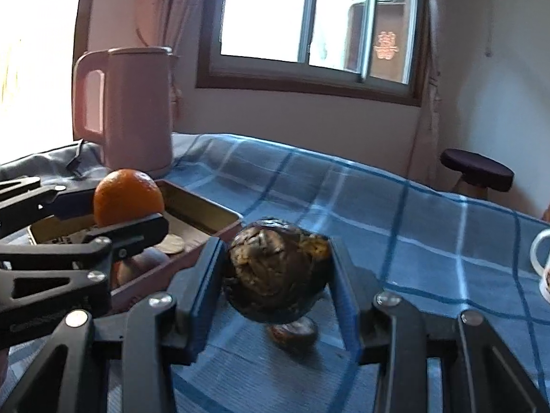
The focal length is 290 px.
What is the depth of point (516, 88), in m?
1.661
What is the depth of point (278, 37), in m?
1.454
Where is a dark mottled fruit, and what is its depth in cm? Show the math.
Location: (277, 264)
Edges: (227, 262), (327, 282)
Apparent size = sqrt((327 - 227)^2 + (282 - 262)^2) = 102 px
Physical size ≈ 3.7 cm
Depth = focal length * physical size / apparent size = 290 * 3.7 / 102 = 10.5 cm
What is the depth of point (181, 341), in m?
0.066
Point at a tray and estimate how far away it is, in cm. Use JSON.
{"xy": [196, 217], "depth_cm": 35.6}
